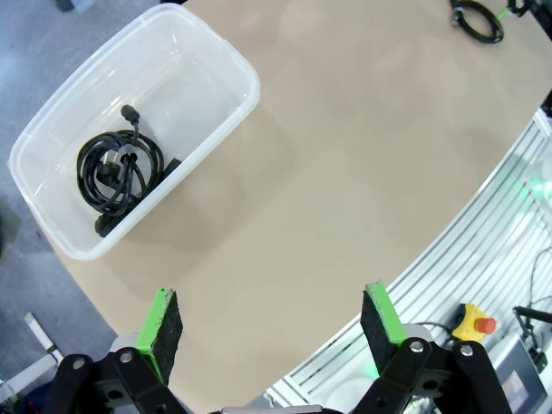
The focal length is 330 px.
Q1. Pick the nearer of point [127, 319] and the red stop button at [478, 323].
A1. Should be point [127, 319].

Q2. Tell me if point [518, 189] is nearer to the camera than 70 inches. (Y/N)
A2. Y

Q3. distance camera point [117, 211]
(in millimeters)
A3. It's about 410 millimeters away.

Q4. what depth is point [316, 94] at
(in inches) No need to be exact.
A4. It's 20 inches away.

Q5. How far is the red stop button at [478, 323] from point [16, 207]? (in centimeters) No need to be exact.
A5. That's roughly 187 centimeters.

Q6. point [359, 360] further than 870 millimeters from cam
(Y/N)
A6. N

